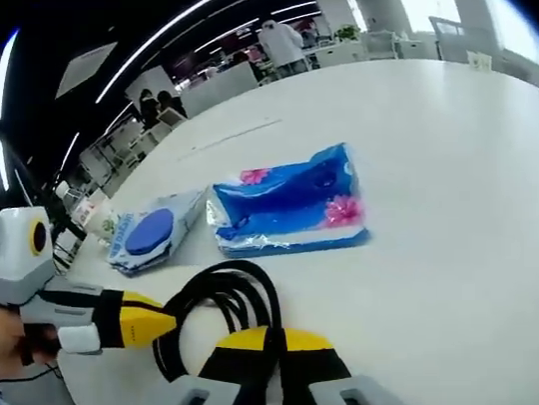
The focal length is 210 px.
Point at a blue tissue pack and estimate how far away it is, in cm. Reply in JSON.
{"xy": [288, 204], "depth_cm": 17.8}
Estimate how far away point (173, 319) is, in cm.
14.0
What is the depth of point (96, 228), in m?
0.271
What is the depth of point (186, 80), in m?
2.665
